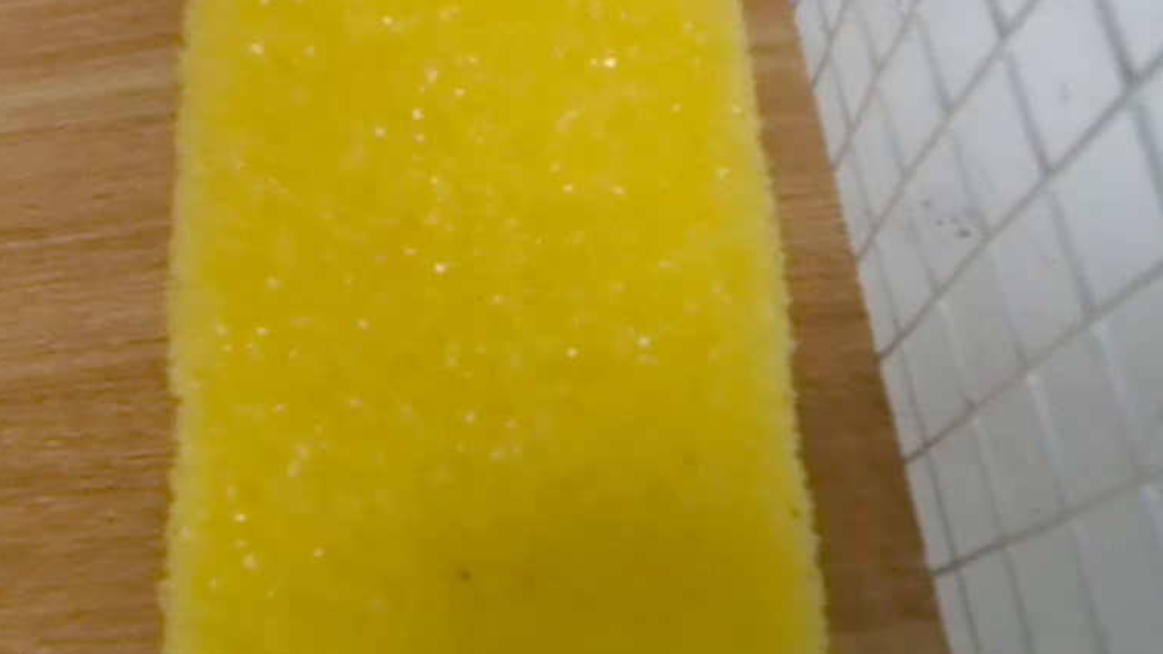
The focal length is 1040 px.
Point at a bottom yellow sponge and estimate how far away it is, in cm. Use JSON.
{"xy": [489, 265], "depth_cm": 11.7}
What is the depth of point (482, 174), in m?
0.120
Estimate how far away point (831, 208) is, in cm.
14.3
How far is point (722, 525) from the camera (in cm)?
10.9
